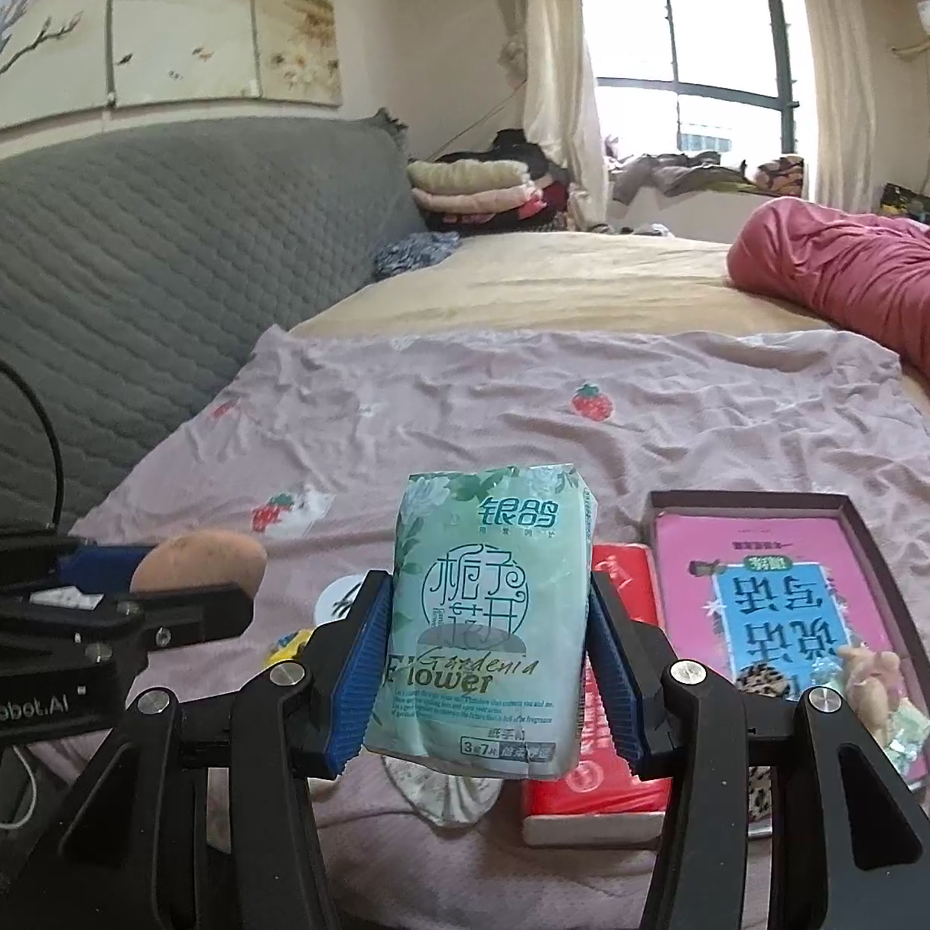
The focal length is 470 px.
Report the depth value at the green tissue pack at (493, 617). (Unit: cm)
approximately 10.0 cm
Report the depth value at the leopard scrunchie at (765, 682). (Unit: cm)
approximately 24.2 cm
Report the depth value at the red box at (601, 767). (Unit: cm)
approximately 17.9 cm
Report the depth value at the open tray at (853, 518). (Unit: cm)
approximately 36.3 cm
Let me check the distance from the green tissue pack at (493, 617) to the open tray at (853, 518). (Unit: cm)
approximately 44.2 cm
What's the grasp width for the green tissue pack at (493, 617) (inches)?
approximately 1.7 in
